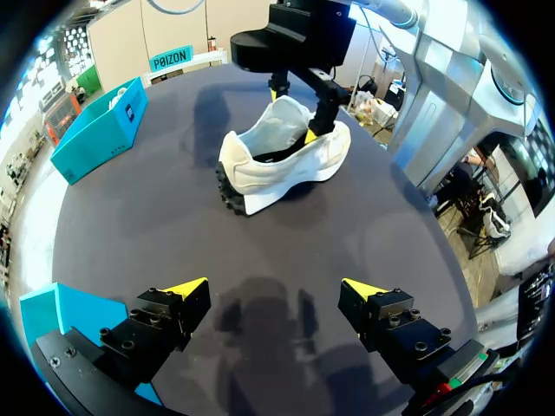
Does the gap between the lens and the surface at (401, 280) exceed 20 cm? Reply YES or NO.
YES.
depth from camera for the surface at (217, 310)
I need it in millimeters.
~213 mm.
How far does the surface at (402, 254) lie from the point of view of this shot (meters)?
~0.266 m.
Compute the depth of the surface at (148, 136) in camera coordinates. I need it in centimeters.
~39.7 cm.
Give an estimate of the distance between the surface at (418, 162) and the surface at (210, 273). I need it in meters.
~0.786 m.
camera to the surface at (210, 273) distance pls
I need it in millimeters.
~239 mm.
